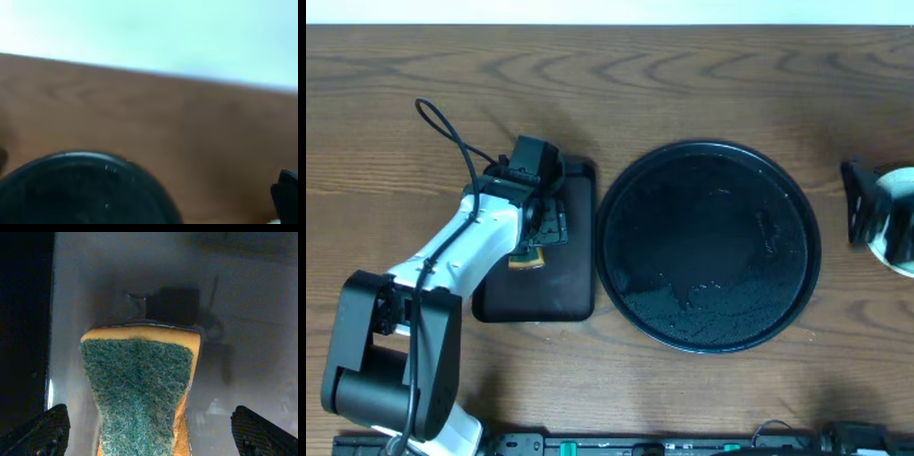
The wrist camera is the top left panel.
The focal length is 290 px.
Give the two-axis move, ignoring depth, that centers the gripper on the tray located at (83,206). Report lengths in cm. left by 7.3, then down by 31.9
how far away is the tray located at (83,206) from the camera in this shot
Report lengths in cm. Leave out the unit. 50.4
